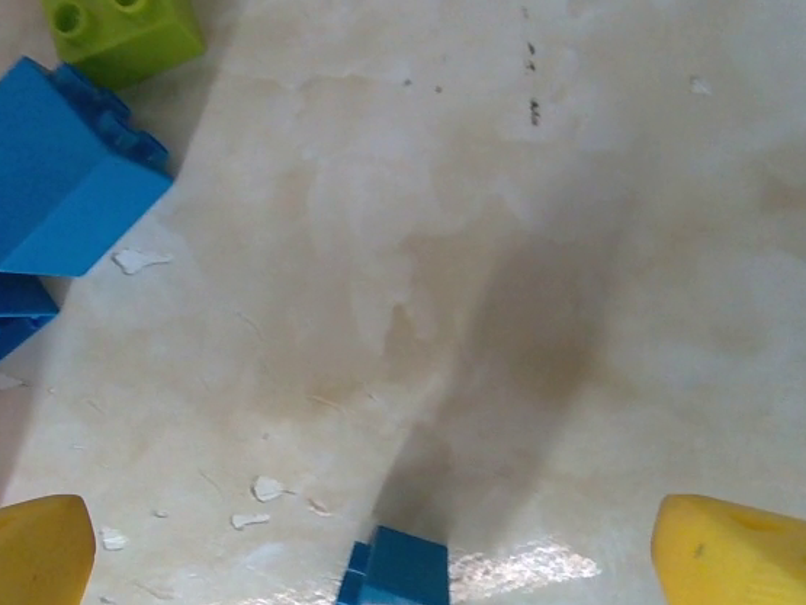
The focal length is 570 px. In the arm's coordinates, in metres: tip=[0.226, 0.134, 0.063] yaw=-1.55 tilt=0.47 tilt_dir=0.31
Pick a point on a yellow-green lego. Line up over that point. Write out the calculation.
Yellow-green lego: pixel (124, 25)
Where the gripper would land: (403, 443)
Error right in the image ≈ -0.065 m
Error up in the image ≈ 0.103 m
Image right, in the arm's axes = (cos(yaw), sin(yaw)) = (cos(-1.55), sin(-1.55)) = (0.021, -1.000)
Image up, in the arm's axes = (-sin(yaw), cos(yaw)) = (1.000, 0.021)
Move = error right · image right + error up · image up = -0.065 · (0.021, -1.000) + 0.103 · (1.000, 0.021) = (0.102, 0.067) m
Goal = tip + move = (0.226, 0.134) + (0.102, 0.067) = (0.328, 0.201) m
Length of the move = √(0.102² + 0.067²) = 0.122 m
Already lined up (within 0.02 m)? 0.122 ≥ 0.02, so no
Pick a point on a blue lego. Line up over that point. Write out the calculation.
Blue lego: pixel (45, 175)
Where the gripper would land: (403, 443)
Error right in the image ≈ -0.077 m
Error up in the image ≈ 0.066 m
Image right, in the arm's axes = (cos(yaw), sin(yaw)) = (cos(-1.55), sin(-1.55)) = (0.021, -1.000)
Image up, in the arm's axes = (-sin(yaw), cos(yaw)) = (1.000, 0.021)
Move = error right · image right + error up · image up = -0.077 · (0.021, -1.000) + 0.066 · (1.000, 0.021) = (0.064, 0.078) m
Goal = tip + move = (0.226, 0.134) + (0.064, 0.078) = (0.290, 0.212) m
Length of the move = √(0.064² + 0.078²) = 0.101 m
Already lined up (within 0.02 m)? 0.101 ≥ 0.02, so no
